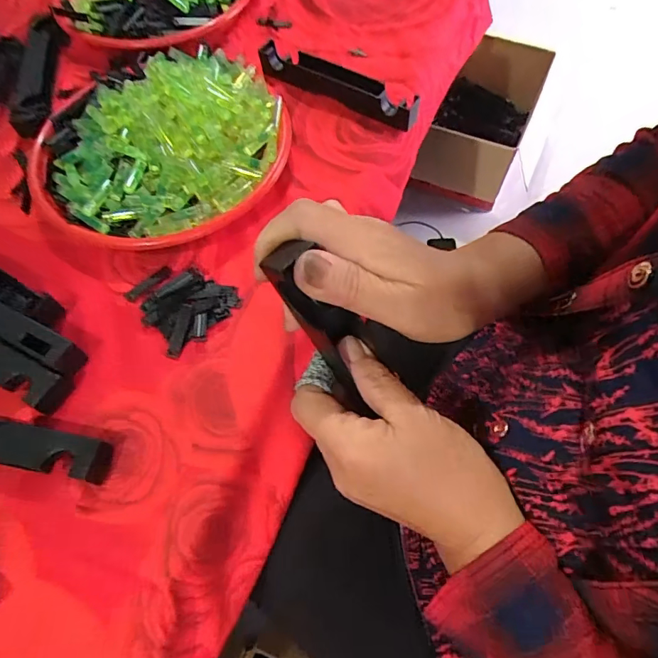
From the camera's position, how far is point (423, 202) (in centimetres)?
103.2

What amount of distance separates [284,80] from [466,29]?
33.7cm

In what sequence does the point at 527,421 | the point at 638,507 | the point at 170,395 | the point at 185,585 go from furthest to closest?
the point at 170,395, the point at 185,585, the point at 527,421, the point at 638,507

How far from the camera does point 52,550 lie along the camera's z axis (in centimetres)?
33.0

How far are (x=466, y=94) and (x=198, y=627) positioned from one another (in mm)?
1233

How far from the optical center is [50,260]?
43.6 cm

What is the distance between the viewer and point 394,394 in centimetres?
25.1

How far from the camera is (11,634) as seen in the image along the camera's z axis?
31.1cm

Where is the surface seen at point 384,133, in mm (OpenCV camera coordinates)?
(59, -209, 496)

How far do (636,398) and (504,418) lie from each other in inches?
3.60

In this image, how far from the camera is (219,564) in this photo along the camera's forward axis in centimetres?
34.9

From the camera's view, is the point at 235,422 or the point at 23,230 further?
the point at 23,230

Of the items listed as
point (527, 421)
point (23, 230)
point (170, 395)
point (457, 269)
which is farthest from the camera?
point (23, 230)

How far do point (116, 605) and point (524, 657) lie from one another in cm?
25.6

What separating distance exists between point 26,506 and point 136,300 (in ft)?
0.58

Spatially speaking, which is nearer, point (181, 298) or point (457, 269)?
point (457, 269)

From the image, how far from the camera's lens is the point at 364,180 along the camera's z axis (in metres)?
0.48

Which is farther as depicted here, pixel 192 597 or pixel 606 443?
pixel 192 597

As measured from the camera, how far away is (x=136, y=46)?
1.767ft

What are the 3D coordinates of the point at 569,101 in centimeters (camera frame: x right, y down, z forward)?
(54.6, -51.5, 105.5)

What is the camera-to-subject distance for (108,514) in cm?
33.4

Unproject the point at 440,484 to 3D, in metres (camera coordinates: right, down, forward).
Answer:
(0.056, 0.079, 0.235)

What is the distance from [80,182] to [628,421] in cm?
45.9
